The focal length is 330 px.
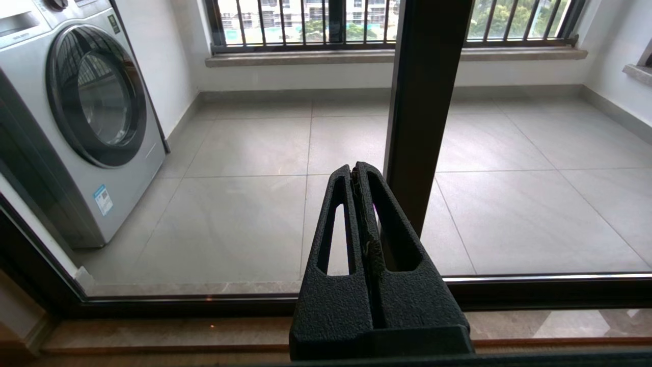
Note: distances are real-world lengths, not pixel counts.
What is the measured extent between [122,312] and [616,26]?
9.591ft

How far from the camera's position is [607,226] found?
4.340 feet

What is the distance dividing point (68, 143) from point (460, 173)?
156.3cm

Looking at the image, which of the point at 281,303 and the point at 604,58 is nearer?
the point at 281,303

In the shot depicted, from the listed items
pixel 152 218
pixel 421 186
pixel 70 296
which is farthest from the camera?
pixel 152 218

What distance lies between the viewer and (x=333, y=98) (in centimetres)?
215.8

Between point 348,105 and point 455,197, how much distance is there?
3.122ft

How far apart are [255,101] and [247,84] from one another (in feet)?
0.452

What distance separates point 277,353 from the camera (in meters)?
0.916

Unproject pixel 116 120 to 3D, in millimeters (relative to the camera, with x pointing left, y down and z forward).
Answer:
(784, -246, 1214)

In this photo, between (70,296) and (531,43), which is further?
(531,43)

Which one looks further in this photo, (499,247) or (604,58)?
(604,58)

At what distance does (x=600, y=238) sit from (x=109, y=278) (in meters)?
1.867

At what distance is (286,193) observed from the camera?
1.491 m

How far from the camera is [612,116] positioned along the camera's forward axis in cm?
196.3

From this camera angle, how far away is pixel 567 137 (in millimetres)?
1809

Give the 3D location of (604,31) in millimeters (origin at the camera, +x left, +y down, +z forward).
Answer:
(-1755, -976, 2038)

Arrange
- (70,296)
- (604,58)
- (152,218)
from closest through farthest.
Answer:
(70,296), (152,218), (604,58)

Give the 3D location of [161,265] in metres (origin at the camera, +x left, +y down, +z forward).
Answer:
(0.612, 0.296, 1.206)

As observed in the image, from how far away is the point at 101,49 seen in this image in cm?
114.5

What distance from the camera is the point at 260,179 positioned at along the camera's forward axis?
1.570 m

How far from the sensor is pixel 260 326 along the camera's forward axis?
95.8 cm

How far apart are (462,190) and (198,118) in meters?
1.574
